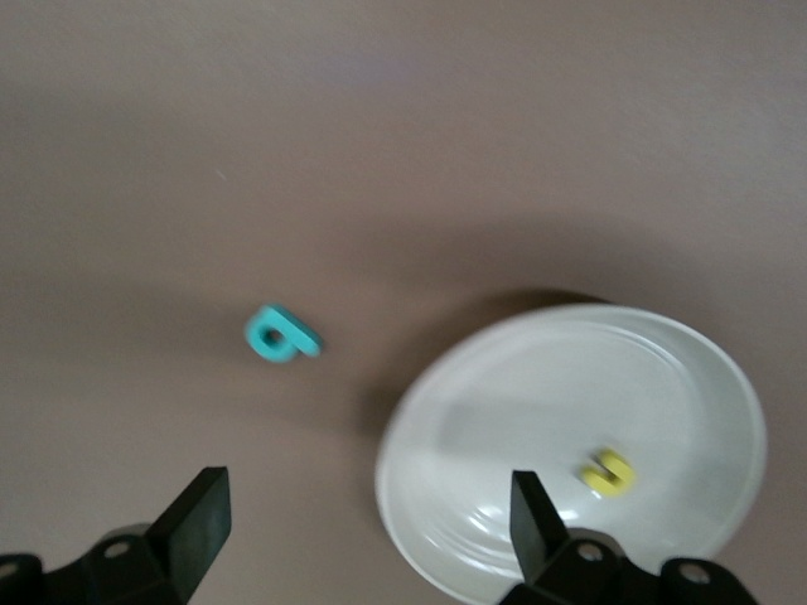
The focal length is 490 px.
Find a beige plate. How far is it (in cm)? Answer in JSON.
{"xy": [668, 366], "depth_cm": 24.8}
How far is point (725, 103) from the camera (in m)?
0.211
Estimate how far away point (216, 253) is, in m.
0.231
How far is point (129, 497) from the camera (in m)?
0.280
